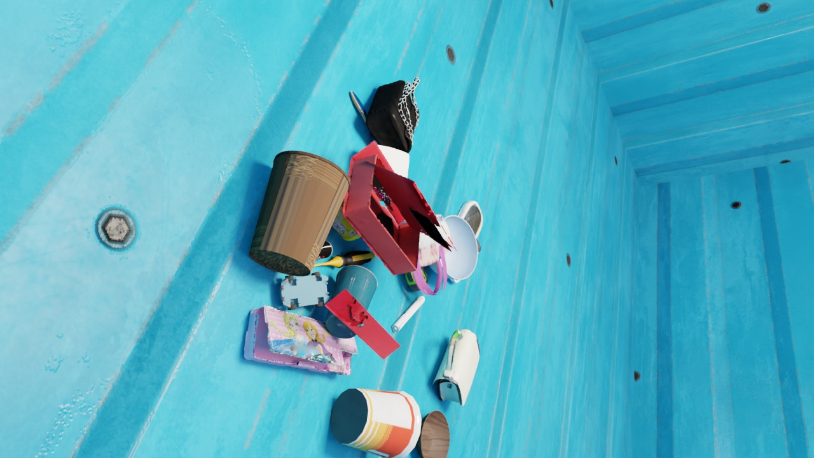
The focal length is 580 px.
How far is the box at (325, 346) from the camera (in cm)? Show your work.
Edge pixels: (246, 331), (356, 351)
Physical size across the line of sight ≈ 18.6 cm
Size in pixels = √((356 - 246)² + (351 - 331)²) = 112 px
Depth = focal length · physical size / size in pixels = 580 · 18.6 / 112 = 96.3 cm
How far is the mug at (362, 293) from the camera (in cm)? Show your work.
Edge pixels: (363, 266), (333, 335)
Physical size across the line of sight ≈ 13.4 cm
Size in pixels = √((363 - 333)² + (335 - 266)²) = 75 px
Depth = focal length · physical size / size in pixels = 580 · 13.4 / 75 = 103.6 cm
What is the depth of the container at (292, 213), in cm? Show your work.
Edge pixels: (315, 154), (281, 273)
Physical size across the line of sight ≈ 19.9 cm
Size in pixels = √((315 - 281)² + (273 - 154)²) = 124 px
Depth = focal length · physical size / size in pixels = 580 · 19.9 / 124 = 93.1 cm
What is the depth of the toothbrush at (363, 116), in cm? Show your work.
Edge pixels: (350, 91), (375, 139)
Physical size across the line of sight ≈ 11.4 cm
Size in pixels = √((375 - 350)² + (139 - 91)²) = 54 px
Depth = focal length · physical size / size in pixels = 580 · 11.4 / 54 = 122.4 cm
